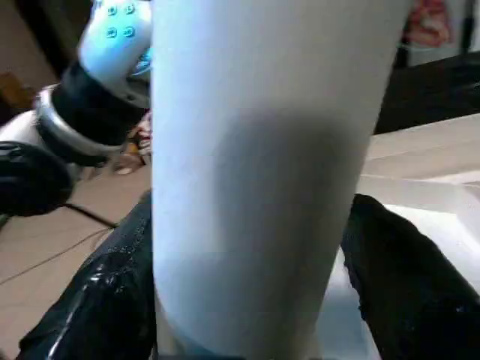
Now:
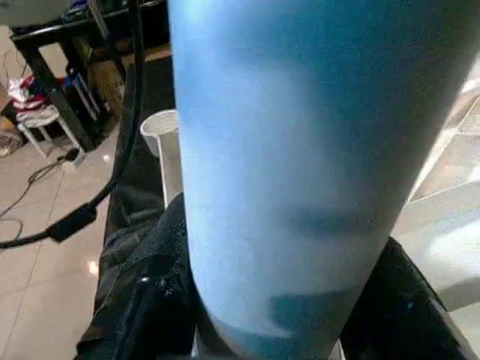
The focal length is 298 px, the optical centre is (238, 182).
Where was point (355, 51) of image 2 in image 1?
out of view
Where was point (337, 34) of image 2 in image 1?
out of view
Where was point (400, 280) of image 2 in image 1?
on the gripper
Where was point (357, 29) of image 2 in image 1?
out of view
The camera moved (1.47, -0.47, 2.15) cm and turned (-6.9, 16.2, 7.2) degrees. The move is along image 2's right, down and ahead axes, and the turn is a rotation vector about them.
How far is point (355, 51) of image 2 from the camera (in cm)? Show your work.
In image 1: out of view, so can't triangulate
Estimated depth ≈ 3.7 cm
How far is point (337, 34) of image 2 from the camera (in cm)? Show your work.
In image 1: out of view, so can't triangulate
Estimated depth ≈ 3.6 cm
